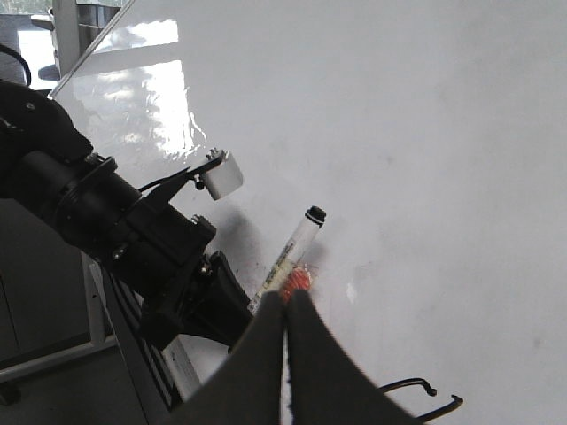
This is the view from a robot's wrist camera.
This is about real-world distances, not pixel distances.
Please determine how far apart pixel <120, 138> and pixel <299, 54> are. Roughly is fine. Write numbers in words.
Answer: Twenty-nine centimetres.
Distance of pixel <306, 235> from the lens? Roughly is fine. Write numbers in words.
Answer: Thirty-four centimetres.
Find the distance between pixel <120, 138> and the camera. Roughly is fine. Write numbers in words.
Answer: Sixty-one centimetres.
Could you estimate how far pixel <501, 103> is from the camera? Roughly is fine. Write numbers in words.
Answer: Thirty-two centimetres.
